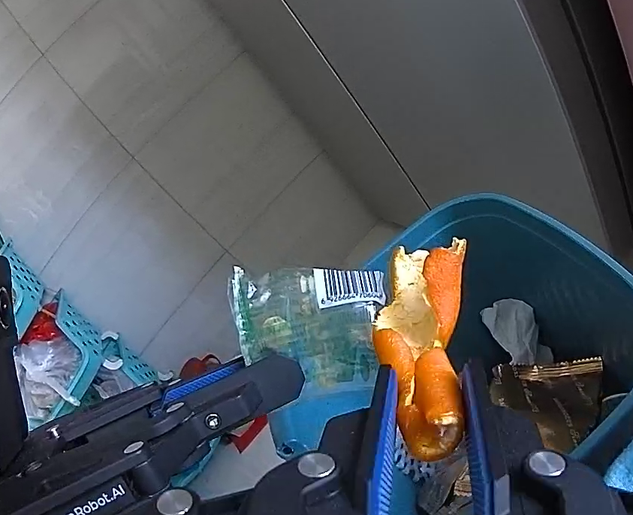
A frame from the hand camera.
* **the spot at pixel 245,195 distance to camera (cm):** 135.4
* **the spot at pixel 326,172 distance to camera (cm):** 143.0
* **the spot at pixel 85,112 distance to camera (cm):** 109.5
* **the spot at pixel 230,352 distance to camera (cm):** 148.4
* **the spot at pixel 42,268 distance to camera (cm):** 115.2
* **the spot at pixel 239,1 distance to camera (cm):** 95.6
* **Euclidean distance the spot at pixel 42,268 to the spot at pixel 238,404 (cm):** 125.4
